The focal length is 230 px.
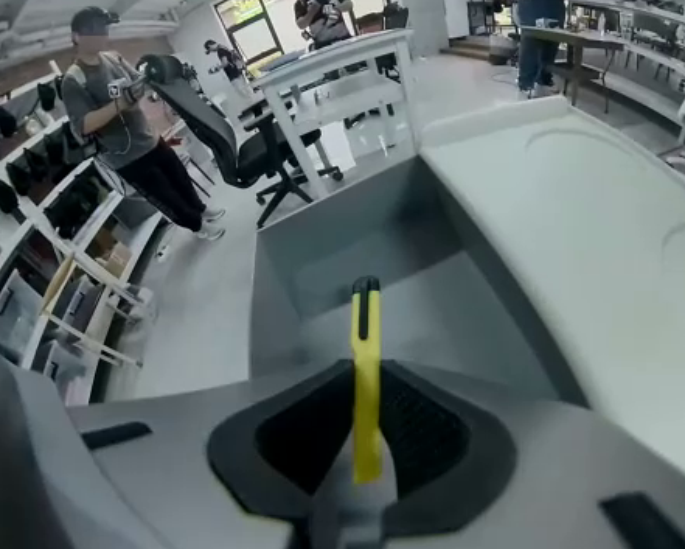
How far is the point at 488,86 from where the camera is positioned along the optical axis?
1.746 meters

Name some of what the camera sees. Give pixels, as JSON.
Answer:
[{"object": "yellow utility knife", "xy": [364, 355]}]

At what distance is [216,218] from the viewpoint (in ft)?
5.729

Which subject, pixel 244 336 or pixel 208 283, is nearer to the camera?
pixel 244 336

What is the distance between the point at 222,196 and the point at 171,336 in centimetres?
133.9

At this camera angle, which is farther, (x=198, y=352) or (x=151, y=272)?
(x=151, y=272)

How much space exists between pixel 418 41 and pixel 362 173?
436.3cm

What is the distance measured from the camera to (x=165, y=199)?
4.283 feet

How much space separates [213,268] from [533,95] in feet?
10.043

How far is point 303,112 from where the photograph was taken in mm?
848

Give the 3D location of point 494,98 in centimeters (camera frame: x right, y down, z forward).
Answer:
(142.3, -164.4, 154.8)

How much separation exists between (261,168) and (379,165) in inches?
30.96

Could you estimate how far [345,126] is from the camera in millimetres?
2029

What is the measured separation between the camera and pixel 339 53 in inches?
22.82

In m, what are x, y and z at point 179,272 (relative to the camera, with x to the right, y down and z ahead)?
(-1.199, 0.013, 1.560)

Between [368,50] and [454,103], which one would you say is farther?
[454,103]

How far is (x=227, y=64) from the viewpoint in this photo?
2.804 m

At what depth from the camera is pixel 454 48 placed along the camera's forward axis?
2.909 meters
